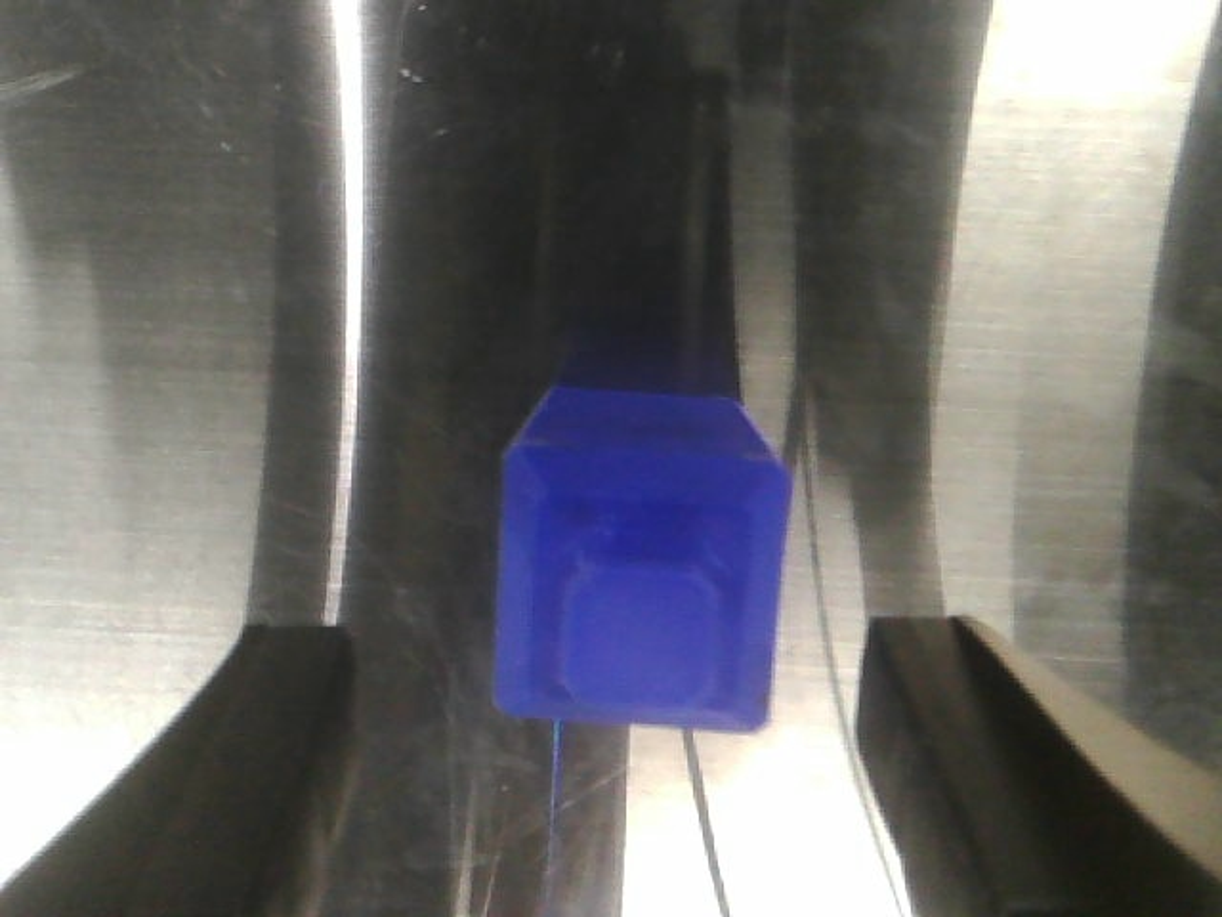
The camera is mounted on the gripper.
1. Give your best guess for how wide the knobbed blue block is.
The knobbed blue block: about 43 mm.
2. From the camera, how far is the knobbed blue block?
Around 146 mm.
